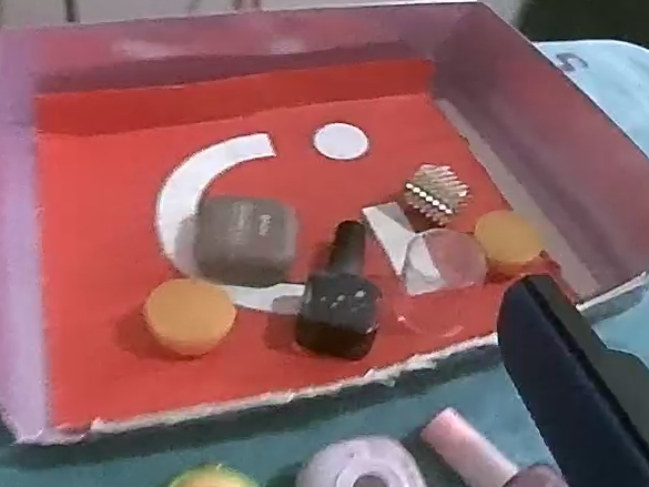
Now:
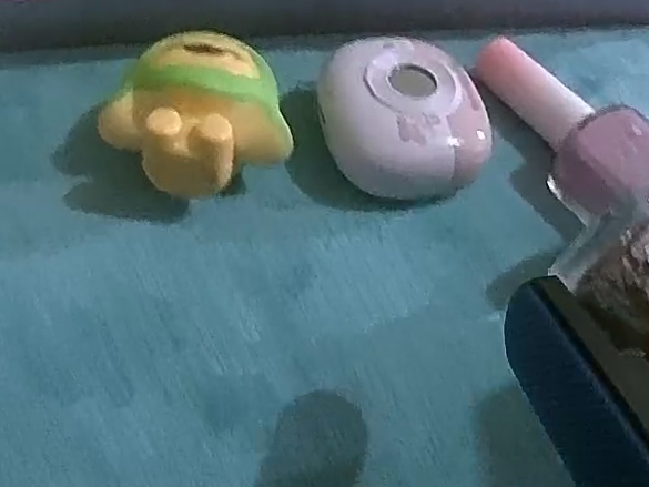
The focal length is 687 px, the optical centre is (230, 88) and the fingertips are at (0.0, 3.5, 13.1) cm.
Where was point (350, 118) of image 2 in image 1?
out of view
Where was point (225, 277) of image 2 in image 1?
out of view
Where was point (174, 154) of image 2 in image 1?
out of view
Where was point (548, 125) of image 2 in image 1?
[479, 483]
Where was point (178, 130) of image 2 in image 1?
out of view
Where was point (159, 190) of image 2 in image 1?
out of view
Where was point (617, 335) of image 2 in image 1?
out of view
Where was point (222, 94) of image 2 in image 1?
out of view
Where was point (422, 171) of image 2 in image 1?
out of view
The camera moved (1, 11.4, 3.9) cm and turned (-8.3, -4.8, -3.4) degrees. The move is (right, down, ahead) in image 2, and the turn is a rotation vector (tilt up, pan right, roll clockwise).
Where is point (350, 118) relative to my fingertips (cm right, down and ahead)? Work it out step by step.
Match in image 1: out of view, so can't triangulate
Depth by eye ≈ 17.4 cm
Right of the camera = (x - centre x) · depth / focal length = (350 - 230) · 17.4 / 687 = 3.0 cm
Down from the camera = (y - centre y) · depth / focal length = (118 - 88) · 17.4 / 687 = 0.8 cm
From the fingertips = (right, down, depth) - fingertips = (3.0, 0.8, 17.4) - (0.0, 3.5, 13.1) = (3.0, -2.7, 4.3) cm
If I closed now, would that point be between the fingertips? no
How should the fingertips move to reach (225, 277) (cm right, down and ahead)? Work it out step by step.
Match in image 1: out of view, so can't triangulate
Depth by eye ≈ 15.8 cm
Right of the camera ≈ -0.1 cm
Down from the camera ≈ 4.5 cm
From the fingertips = (right, down, depth) - fingertips = (-0.1, 4.5, 15.8) - (0.0, 3.5, 13.1) = (-0.1, 1.0, 2.7) cm
If I closed now, would that point be between the fingertips? no
